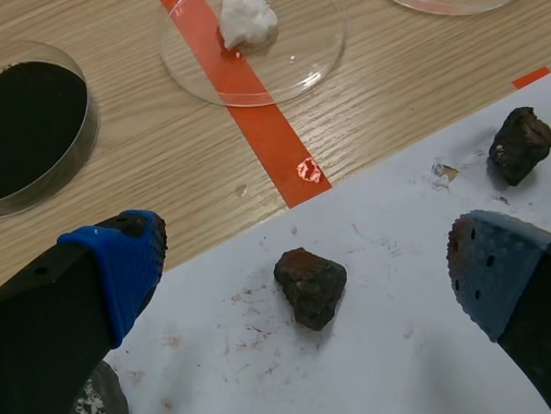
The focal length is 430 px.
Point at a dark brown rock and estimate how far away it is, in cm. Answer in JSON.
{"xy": [312, 281], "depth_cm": 14.3}
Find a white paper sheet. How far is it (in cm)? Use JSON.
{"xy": [402, 393], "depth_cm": 14.3}
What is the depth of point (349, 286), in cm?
15.9
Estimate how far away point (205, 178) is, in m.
0.182
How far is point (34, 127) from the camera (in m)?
0.195
